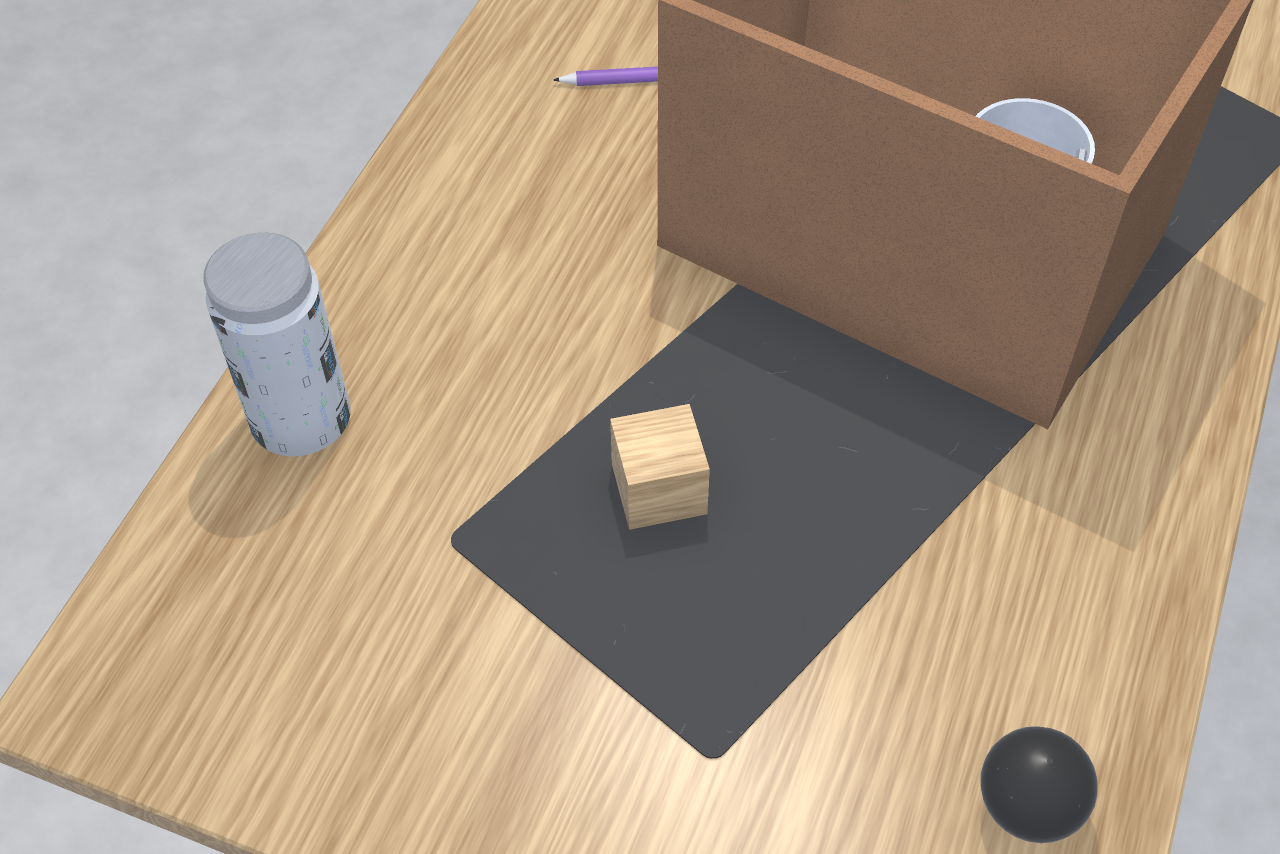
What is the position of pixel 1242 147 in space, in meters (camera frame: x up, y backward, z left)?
(0.208, -1.194, -0.448)

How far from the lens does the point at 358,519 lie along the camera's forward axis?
3.322ft

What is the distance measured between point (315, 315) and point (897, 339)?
1.249ft

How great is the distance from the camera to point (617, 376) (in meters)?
1.077

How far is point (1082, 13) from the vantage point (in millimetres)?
1036

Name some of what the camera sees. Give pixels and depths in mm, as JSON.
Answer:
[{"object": "ball", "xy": [1038, 784], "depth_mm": 845}]

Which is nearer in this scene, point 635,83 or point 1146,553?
point 1146,553

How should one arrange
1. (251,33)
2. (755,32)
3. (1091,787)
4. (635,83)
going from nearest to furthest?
(1091,787) < (755,32) < (635,83) < (251,33)

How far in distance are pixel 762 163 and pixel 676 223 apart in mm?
111

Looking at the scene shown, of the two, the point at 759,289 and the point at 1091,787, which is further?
the point at 759,289

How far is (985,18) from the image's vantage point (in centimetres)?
108.2

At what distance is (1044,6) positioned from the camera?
1.048 metres

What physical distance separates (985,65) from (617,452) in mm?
386

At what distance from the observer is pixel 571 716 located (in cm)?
93.3

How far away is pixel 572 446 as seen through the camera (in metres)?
1.041

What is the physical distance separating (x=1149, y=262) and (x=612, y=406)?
15.59 inches

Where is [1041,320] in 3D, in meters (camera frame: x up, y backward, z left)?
(0.065, -0.977, -0.244)

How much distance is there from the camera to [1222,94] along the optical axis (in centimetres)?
122.7
